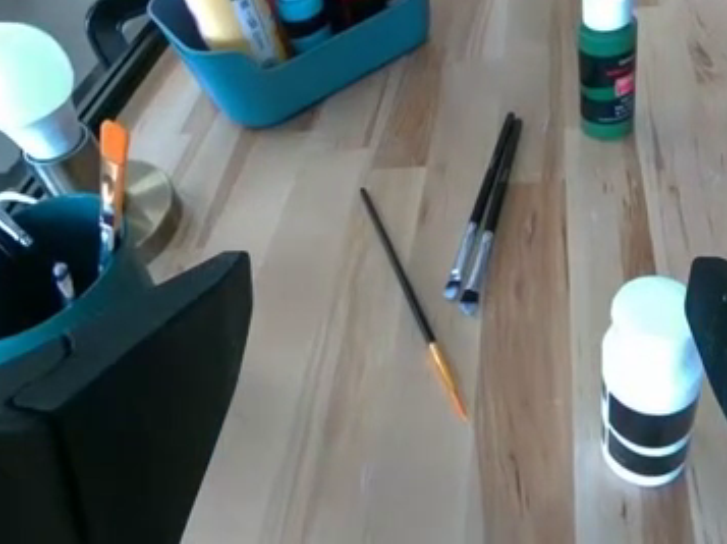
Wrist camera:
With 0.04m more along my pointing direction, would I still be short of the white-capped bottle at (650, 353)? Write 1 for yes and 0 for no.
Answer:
1
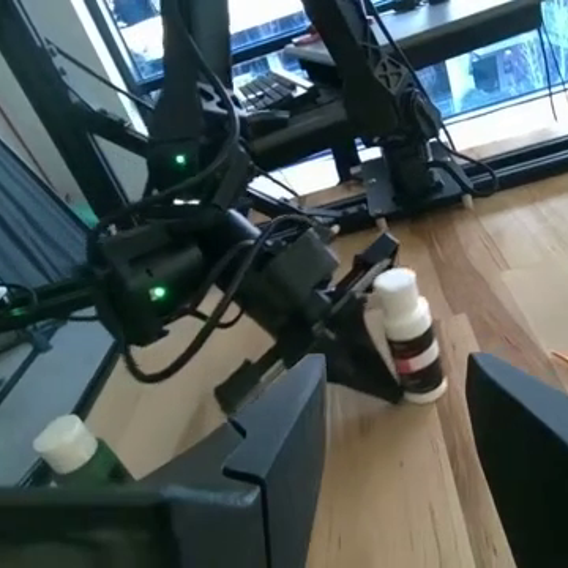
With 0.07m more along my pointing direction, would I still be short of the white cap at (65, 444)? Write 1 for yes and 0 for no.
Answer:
1
